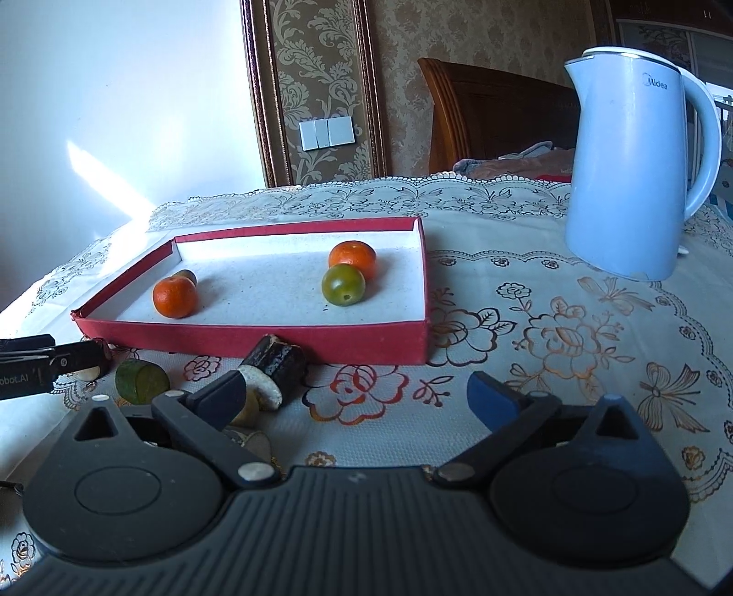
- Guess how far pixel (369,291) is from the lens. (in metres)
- 0.289 metres
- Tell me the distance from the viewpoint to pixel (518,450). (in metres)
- 0.063 metres
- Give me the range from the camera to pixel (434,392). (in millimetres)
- 188 millimetres
